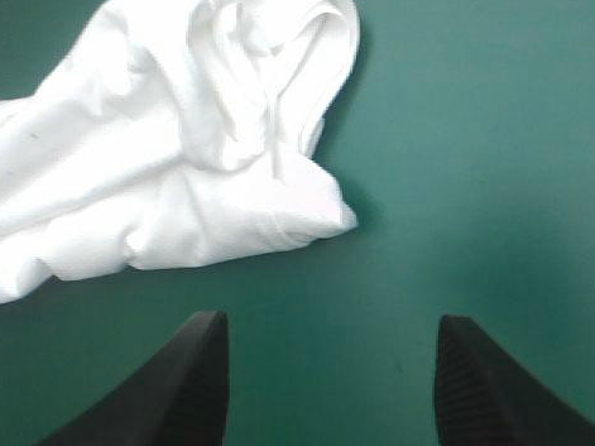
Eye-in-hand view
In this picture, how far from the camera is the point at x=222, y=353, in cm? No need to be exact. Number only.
12
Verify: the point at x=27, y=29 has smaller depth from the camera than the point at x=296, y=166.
No
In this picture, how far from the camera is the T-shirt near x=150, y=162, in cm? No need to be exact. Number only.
31
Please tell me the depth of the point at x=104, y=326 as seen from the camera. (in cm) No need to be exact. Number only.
33
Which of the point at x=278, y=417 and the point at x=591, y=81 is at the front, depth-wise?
point at x=591, y=81
